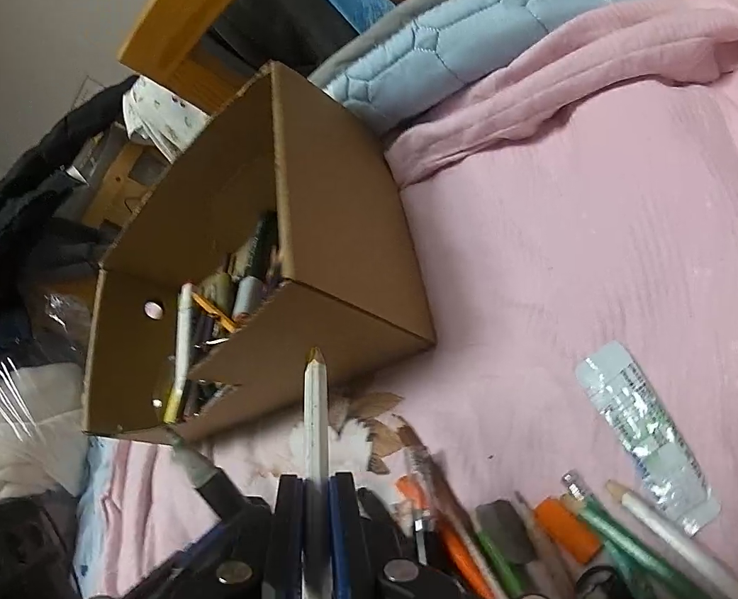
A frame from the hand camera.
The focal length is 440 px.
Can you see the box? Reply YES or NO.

YES

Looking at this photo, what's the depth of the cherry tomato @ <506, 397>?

I don't see any cherry tomato in this image.

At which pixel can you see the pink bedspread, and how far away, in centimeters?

<611, 218>, 18.0 centimeters

